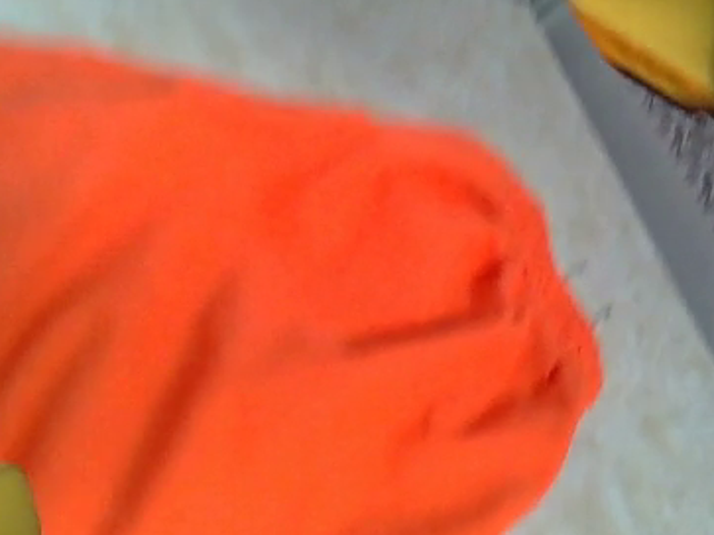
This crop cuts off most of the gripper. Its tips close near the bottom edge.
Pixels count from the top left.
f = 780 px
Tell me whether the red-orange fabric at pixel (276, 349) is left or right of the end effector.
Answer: left
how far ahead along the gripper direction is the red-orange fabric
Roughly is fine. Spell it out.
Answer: eight inches
